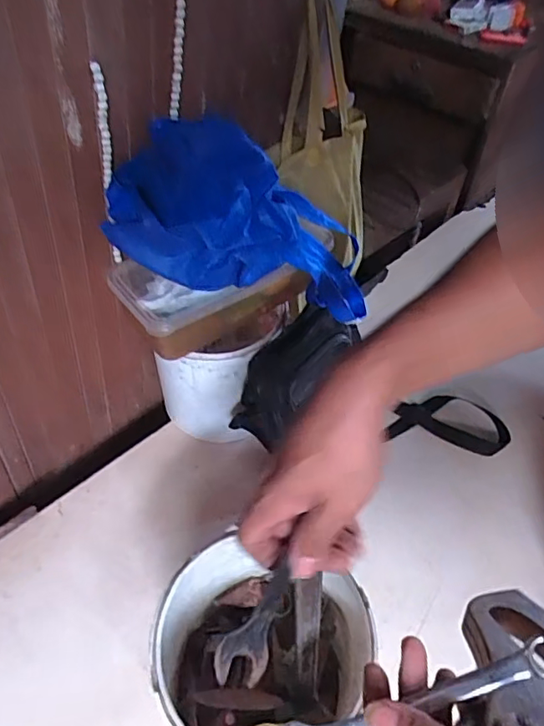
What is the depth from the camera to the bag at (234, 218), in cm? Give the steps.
Opposite edges: (102, 232), (358, 287)
True size parallel to the image plane ≈ 29.7 cm
Size in pixels = √((358 − 102)² + (287 − 232)²) = 262 px
Focal length ≈ 540 px
Depth = focal length × true size ÷ size in pixels = 540 × 29.7 ÷ 262 = 61.2 cm
